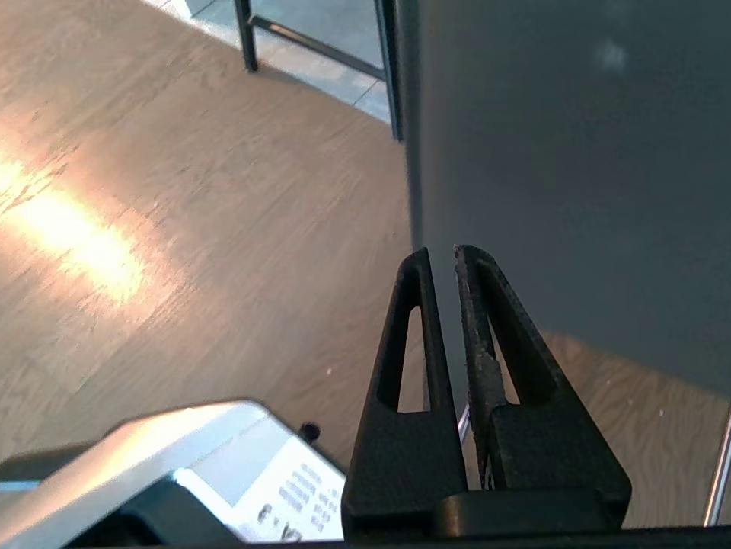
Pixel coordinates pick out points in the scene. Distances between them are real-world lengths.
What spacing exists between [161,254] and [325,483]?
0.620m

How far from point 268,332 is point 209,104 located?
0.567 m

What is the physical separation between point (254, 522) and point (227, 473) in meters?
0.056

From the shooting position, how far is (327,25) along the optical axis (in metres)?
1.198

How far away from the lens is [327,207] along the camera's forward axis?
3.121 ft

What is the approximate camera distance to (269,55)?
1.170 metres

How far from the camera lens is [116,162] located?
106.9cm

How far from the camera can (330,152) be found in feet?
3.325

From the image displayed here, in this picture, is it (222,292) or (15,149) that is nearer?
(222,292)

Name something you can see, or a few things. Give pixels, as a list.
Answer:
- grey backrest (646, 152)

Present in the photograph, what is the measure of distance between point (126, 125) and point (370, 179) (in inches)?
22.14

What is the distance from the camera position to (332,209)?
948mm

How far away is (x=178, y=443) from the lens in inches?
20.22

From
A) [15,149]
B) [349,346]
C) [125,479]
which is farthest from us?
[15,149]

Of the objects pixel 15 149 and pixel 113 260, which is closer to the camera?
pixel 113 260

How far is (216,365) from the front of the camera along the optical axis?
0.836m

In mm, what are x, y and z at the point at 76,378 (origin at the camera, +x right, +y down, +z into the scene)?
(-474, 172, 858)

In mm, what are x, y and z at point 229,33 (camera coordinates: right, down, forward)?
(-323, -578, 1218)
